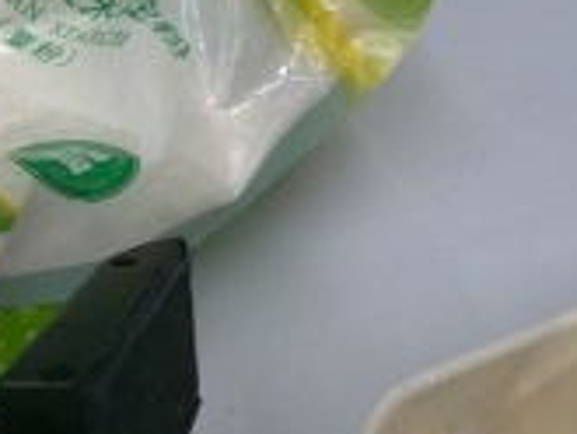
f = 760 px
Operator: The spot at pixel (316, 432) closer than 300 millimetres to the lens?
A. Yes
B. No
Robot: A
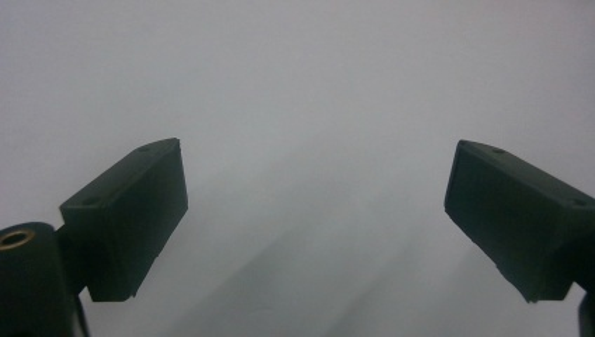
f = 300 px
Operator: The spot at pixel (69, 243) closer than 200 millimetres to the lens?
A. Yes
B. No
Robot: A
